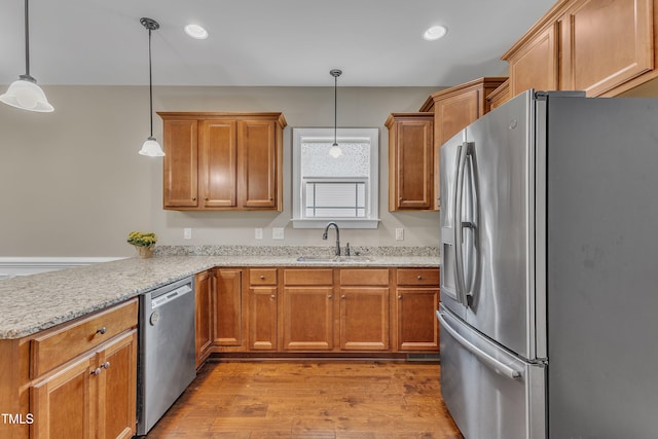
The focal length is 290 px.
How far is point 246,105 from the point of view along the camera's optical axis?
3275mm

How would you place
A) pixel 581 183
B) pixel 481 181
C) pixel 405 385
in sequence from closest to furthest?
1. pixel 581 183
2. pixel 481 181
3. pixel 405 385

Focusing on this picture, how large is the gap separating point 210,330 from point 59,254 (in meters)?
2.11

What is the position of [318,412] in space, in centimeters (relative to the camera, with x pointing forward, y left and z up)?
(198, 7, -130)

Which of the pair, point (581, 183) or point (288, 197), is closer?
point (581, 183)

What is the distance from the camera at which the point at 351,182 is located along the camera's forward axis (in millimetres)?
3322

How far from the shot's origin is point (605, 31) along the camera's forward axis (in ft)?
4.40

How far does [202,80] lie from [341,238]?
7.42 ft

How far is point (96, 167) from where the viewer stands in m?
3.24

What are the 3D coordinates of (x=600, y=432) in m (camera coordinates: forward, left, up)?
(1.15, -1.06, -0.83)

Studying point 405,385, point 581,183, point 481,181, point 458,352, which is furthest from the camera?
point 405,385

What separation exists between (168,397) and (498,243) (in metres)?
2.16

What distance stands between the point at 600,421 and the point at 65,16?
155 inches

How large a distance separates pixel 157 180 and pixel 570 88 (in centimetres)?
361

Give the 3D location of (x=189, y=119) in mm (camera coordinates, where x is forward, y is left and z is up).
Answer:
(2908, 1384, 990)

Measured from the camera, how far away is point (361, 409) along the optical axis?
201 cm

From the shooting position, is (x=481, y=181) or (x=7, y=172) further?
(x=7, y=172)

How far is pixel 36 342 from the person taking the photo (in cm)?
107

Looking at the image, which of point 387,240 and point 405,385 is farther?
point 387,240

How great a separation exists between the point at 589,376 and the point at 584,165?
826 millimetres

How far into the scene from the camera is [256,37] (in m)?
2.38

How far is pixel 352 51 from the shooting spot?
8.49 feet

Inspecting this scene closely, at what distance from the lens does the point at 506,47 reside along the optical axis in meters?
2.51
